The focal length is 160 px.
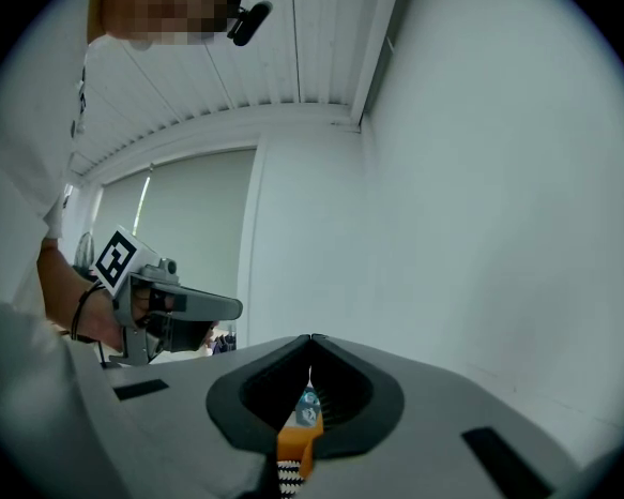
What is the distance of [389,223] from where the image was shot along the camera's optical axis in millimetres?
1043

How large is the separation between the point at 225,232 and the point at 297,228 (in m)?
0.74

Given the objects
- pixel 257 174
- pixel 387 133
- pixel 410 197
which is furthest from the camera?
pixel 257 174

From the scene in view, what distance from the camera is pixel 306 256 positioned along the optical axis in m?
1.28

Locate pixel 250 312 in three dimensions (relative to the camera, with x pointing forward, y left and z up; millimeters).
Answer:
(1211, 494, -506)

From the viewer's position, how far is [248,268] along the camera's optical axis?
50.08 inches

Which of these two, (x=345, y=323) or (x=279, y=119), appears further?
(x=279, y=119)

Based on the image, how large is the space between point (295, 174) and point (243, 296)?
1.16 m

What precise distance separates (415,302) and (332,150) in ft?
4.85

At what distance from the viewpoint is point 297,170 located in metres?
1.41

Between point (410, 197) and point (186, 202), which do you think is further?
point (186, 202)

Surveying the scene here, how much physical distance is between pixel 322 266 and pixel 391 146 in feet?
3.46

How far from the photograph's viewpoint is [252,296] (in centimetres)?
123.6

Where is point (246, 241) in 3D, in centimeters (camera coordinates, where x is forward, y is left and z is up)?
(131.2, 55.3, 6.9)

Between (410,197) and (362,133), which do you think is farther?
(362,133)

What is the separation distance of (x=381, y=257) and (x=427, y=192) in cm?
58.1

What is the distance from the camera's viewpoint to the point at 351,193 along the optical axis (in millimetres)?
1355

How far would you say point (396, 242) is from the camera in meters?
0.92

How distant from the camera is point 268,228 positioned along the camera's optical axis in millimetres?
1327

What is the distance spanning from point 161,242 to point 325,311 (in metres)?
1.97

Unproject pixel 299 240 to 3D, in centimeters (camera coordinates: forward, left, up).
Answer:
(130.2, 10.4, 7.4)

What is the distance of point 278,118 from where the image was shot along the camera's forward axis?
143.4cm

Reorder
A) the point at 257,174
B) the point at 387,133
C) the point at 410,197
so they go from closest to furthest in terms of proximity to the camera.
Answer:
the point at 410,197 → the point at 387,133 → the point at 257,174
